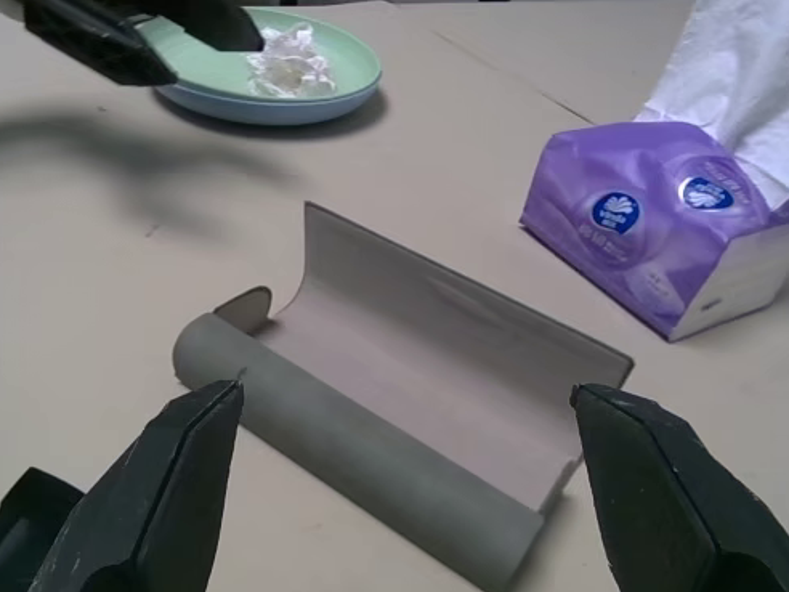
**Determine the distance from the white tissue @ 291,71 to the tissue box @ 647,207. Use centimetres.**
26.6 centimetres

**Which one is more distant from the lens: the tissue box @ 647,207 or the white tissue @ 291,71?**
the white tissue

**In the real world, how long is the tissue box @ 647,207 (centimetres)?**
15.3 centimetres

